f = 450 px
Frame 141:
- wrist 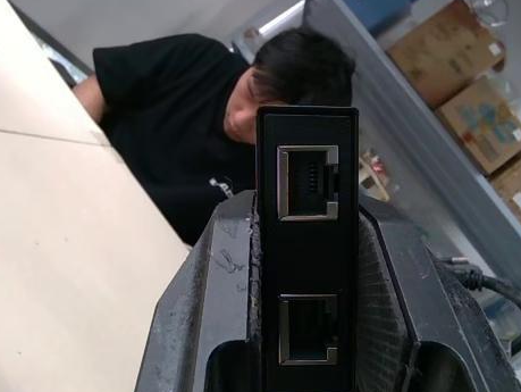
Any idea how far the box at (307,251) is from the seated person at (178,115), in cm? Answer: That's roughly 82.1 centimetres.
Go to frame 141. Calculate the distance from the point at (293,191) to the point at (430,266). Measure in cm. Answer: 2.8 centimetres or so.
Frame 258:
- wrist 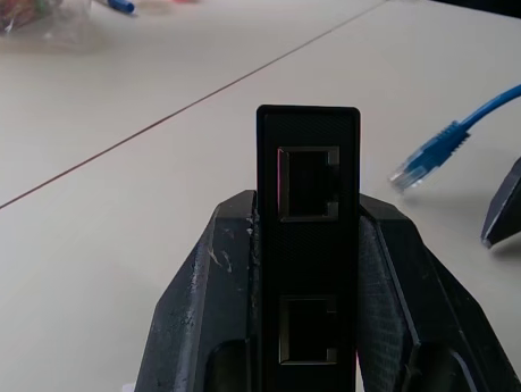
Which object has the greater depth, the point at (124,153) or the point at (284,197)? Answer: The point at (124,153) sits farther back.
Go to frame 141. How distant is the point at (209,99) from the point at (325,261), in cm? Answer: They're about 82.1 centimetres apart.
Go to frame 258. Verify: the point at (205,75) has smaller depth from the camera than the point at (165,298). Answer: No.
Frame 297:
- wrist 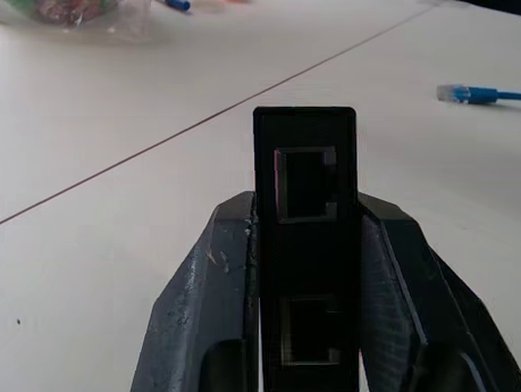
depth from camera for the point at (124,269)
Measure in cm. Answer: The depth is 17.8 centimetres.
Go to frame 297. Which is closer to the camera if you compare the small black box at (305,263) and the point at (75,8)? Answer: Looks like the small black box at (305,263).
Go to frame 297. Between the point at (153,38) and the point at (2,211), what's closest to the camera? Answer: The point at (2,211), I think.
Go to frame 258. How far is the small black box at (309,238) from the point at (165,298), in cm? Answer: That's roughly 2.8 centimetres.
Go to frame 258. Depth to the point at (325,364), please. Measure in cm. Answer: Somewhere near 8.2 centimetres.
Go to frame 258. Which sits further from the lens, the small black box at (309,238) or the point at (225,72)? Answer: The point at (225,72) is deeper.
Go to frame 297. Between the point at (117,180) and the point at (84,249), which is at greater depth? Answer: The point at (117,180) is the farther one.
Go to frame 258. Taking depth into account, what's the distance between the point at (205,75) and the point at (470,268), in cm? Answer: About 23.7 centimetres.
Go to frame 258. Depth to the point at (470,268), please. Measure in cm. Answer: It's 19.8 centimetres away.
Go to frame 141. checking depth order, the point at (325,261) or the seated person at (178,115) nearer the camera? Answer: The point at (325,261) is the nearer one.
